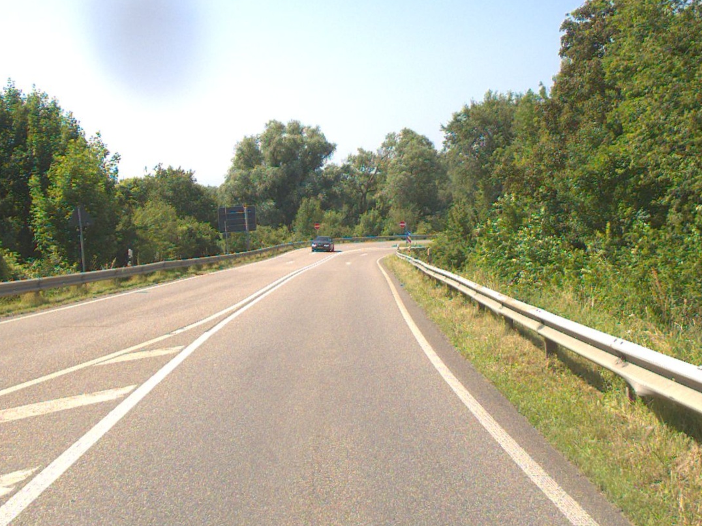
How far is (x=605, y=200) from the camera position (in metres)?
34.3

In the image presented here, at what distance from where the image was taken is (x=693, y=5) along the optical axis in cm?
2812

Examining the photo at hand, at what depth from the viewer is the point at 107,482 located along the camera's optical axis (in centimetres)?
679

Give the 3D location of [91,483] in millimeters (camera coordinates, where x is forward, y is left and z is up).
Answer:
(6777, 1668, -1349)

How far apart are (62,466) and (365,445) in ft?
7.57

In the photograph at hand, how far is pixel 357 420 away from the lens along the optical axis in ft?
30.4

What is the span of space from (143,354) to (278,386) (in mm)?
3825

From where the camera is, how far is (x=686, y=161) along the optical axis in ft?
91.2

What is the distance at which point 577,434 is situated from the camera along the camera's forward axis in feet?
27.3

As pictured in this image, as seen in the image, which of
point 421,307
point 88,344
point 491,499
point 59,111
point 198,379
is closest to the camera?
point 491,499

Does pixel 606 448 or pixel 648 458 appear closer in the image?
pixel 648 458

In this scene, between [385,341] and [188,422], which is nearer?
[188,422]

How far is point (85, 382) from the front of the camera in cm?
1163

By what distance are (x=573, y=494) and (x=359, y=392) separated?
14.9 feet

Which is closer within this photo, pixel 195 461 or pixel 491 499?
pixel 491 499

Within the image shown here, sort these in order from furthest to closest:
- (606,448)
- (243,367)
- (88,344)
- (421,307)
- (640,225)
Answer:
1. (640,225)
2. (421,307)
3. (88,344)
4. (243,367)
5. (606,448)

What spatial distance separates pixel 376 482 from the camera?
691cm

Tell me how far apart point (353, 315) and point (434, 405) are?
12416mm

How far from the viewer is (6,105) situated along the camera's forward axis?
53166 millimetres

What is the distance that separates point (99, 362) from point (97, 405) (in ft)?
12.2

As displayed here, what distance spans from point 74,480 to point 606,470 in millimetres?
3489

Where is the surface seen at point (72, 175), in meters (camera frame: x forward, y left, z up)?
(46.33, 12.33, 3.71)

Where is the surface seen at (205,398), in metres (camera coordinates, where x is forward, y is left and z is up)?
(10.49, 1.44, -1.29)
